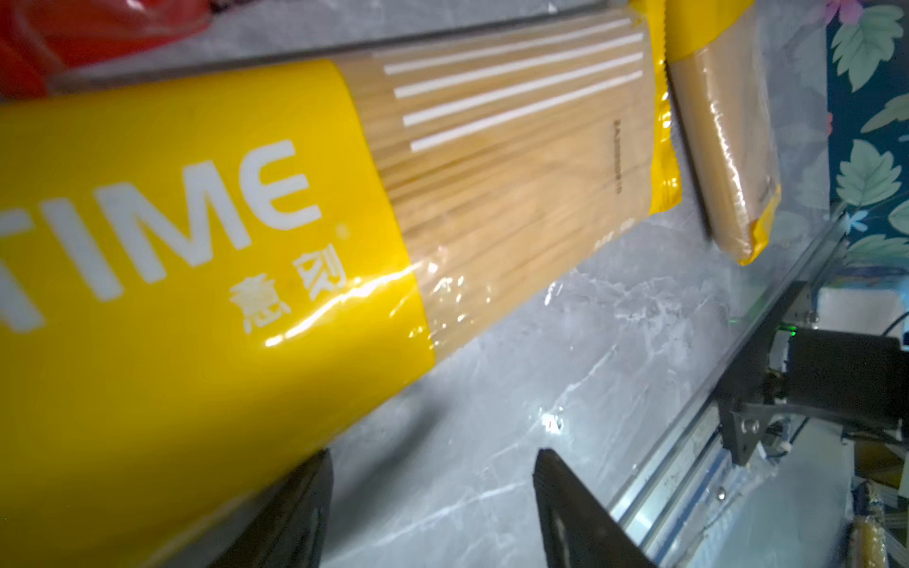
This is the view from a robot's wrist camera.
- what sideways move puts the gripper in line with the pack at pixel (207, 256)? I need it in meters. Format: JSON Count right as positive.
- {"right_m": -0.042}
